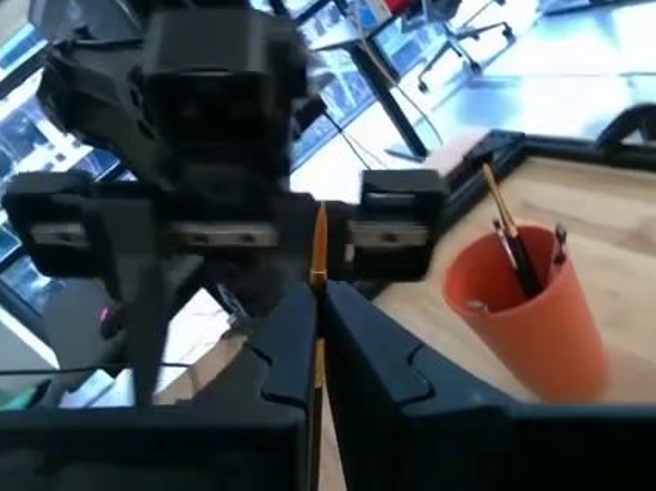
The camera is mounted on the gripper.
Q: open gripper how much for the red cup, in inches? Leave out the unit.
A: 2.9
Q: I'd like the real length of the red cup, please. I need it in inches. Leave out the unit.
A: 5.1
